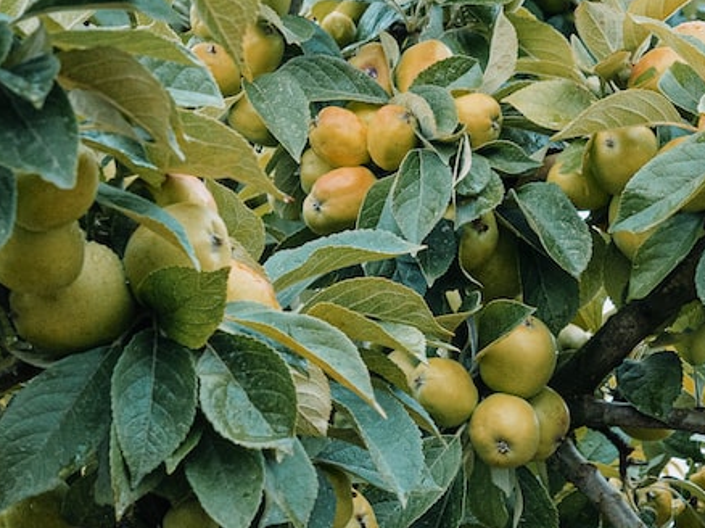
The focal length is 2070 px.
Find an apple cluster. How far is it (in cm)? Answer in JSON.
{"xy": [504, 396], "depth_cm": 124.7}
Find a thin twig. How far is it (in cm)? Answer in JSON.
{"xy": [639, 417], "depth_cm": 132.2}
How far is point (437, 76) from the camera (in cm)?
129.1
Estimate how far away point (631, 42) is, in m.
1.33
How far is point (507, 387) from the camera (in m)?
1.26
